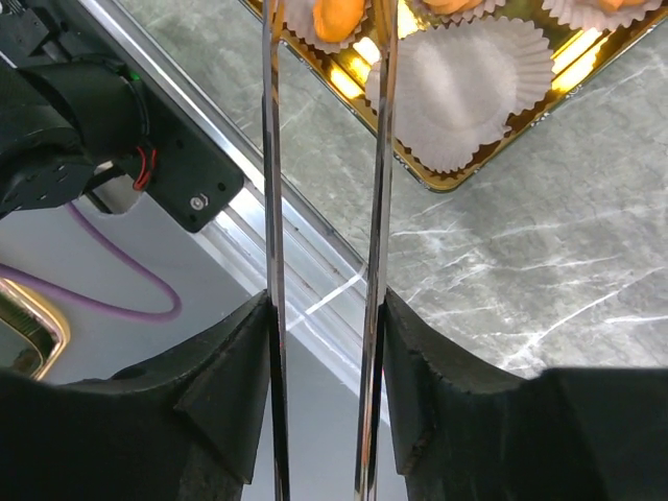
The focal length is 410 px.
the tray near (x=582, y=52) offset left or right of the jaws: 4 in to the right.
remaining stroke from fingertips to the orange fish cookie near (x=337, y=18): 5 in.
